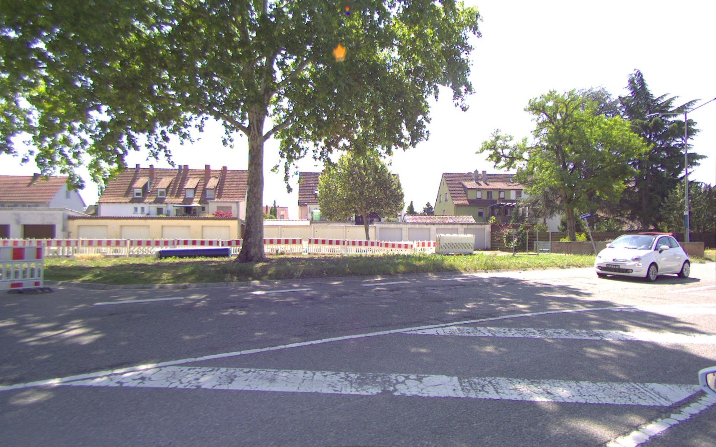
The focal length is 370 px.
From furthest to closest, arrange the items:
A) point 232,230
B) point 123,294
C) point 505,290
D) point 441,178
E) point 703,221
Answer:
point 441,178 > point 703,221 > point 232,230 > point 505,290 > point 123,294

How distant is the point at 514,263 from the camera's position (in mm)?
14529

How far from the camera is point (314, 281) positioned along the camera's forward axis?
33.2 ft

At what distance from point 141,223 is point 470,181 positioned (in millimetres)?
47003

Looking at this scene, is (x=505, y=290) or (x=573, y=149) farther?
(x=573, y=149)

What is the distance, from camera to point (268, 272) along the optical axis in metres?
10.7

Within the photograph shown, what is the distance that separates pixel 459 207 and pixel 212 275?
5159 centimetres

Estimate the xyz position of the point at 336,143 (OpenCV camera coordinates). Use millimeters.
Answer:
(-1145, -3747, 17400)

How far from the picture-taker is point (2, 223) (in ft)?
95.6

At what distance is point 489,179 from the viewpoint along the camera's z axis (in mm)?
61912

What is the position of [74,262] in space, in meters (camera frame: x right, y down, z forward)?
(-10.85, 1.32, 13.92)

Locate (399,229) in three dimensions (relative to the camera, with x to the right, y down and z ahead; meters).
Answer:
(3.93, 0.33, 37.37)

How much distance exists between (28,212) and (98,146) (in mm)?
22160

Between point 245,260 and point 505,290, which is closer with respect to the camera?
point 505,290

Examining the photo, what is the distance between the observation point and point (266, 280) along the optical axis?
33.5 feet

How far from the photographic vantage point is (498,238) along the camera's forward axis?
36.3m

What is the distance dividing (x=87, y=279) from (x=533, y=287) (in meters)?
11.8

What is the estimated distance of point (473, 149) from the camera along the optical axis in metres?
35.4

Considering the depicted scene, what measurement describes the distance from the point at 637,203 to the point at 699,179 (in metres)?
6.81

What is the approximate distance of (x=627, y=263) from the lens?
472 inches

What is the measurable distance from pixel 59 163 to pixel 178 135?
4.78 m

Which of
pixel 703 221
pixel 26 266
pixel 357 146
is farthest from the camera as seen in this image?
pixel 703 221

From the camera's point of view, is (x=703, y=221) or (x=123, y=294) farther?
(x=703, y=221)
